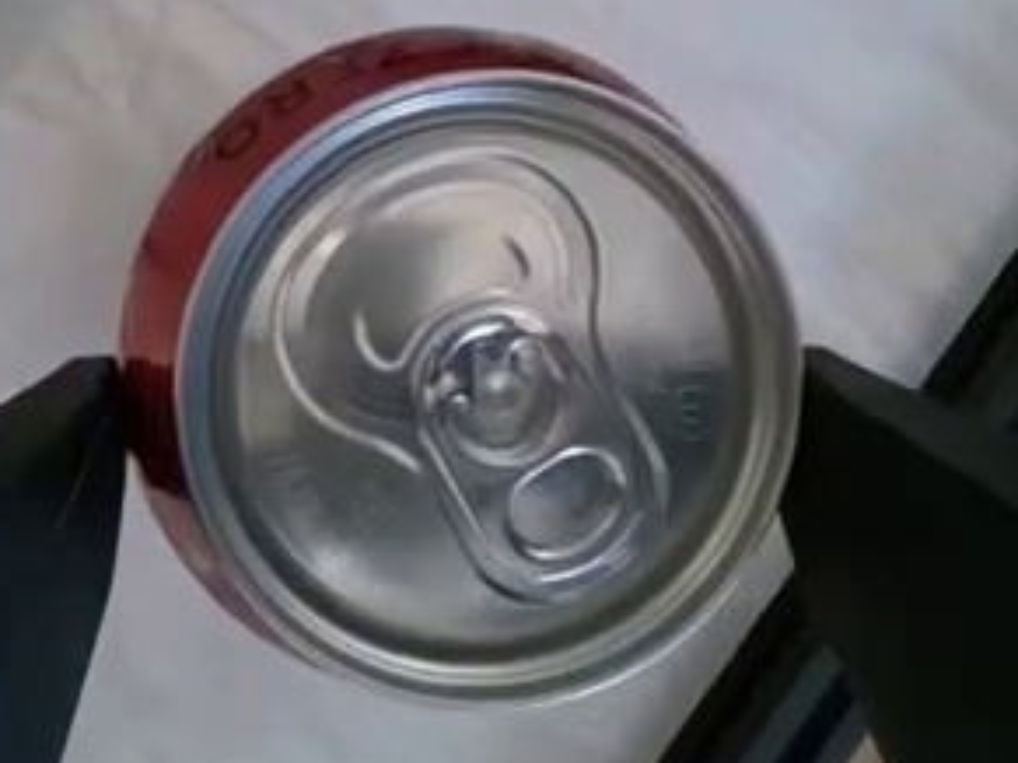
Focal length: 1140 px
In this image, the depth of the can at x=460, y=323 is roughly 9.6 cm.
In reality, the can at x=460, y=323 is 6.0 cm wide.
